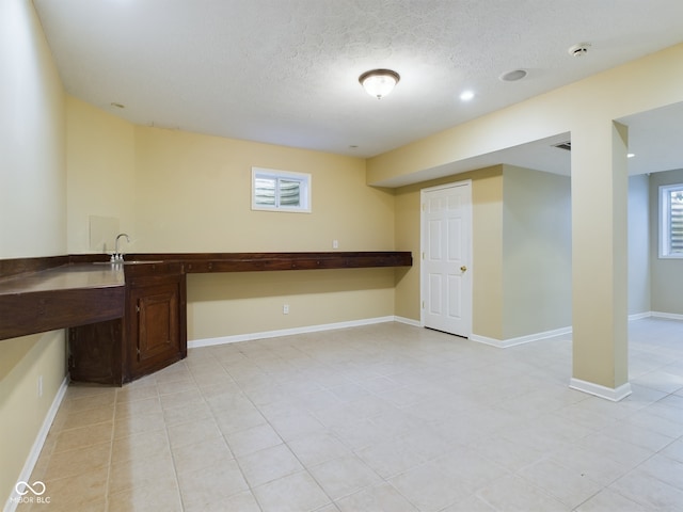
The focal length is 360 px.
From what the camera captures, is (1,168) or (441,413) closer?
(1,168)

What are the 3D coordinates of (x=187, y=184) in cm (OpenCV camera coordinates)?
(-185, -87, 427)

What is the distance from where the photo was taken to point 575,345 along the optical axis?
2.98 m

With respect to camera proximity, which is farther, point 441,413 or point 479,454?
point 441,413

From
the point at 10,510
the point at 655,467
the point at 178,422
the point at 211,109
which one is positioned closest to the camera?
the point at 10,510

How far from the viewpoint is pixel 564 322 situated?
4.89 meters

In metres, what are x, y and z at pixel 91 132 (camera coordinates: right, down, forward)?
(-2.49, -1.22, 3.53)

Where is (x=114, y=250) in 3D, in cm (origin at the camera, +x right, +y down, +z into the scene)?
(-241, -6, 377)

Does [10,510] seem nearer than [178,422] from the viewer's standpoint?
Yes

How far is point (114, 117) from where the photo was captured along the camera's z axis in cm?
375

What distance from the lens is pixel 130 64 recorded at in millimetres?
2705

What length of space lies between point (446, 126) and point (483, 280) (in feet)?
6.23

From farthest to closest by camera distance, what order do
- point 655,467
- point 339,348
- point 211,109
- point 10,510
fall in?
1. point 339,348
2. point 211,109
3. point 655,467
4. point 10,510

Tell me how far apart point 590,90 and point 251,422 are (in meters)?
3.62

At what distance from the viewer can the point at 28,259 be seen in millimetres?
1977

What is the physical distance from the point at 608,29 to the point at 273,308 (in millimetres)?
4219

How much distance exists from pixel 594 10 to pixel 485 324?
328 centimetres

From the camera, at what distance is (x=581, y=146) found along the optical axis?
2920 mm

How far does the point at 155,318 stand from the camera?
341cm

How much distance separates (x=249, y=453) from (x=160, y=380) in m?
1.58

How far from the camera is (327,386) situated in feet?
9.98

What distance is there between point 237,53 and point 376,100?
134 centimetres

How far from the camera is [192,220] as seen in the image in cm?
430
